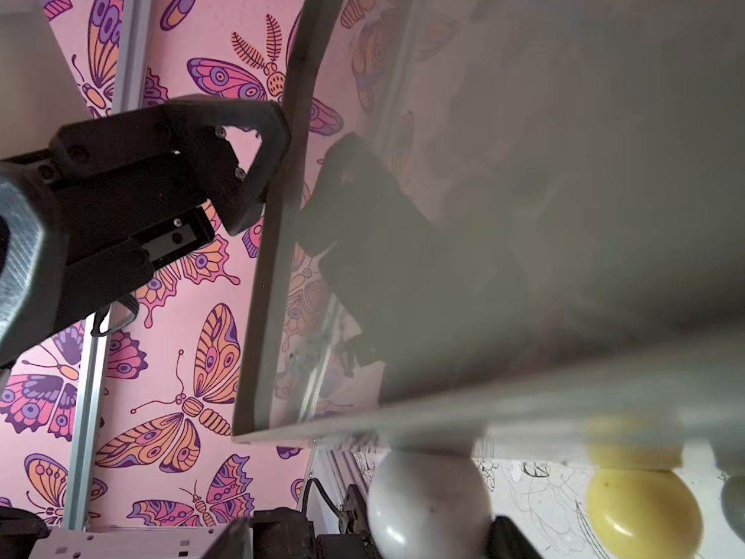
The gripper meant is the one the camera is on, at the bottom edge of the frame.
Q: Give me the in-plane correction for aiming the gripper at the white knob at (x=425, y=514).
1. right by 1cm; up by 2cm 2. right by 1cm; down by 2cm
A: 1
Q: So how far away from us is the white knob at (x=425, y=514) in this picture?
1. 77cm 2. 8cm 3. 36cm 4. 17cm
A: 2
